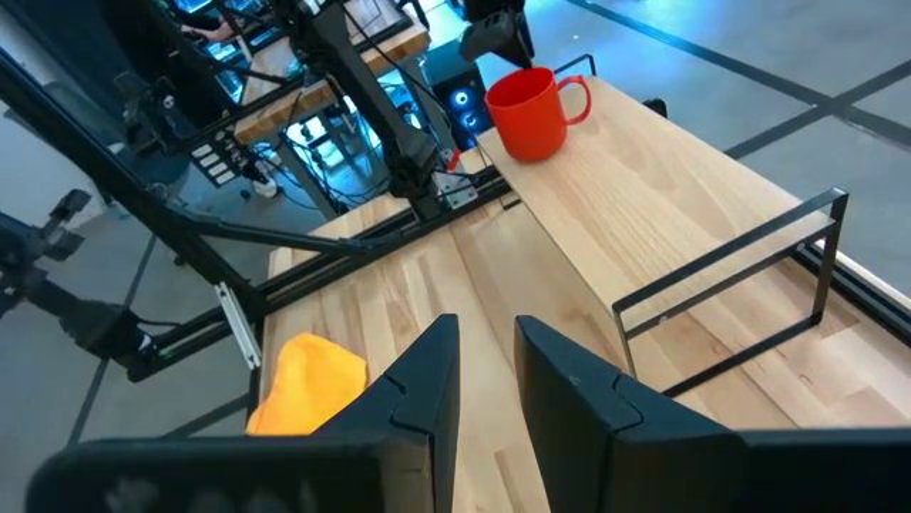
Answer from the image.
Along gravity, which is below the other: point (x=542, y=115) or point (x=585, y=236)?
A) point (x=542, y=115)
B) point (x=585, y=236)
B)
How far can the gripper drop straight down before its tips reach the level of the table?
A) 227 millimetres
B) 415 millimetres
B)
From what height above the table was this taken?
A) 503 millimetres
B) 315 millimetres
A)
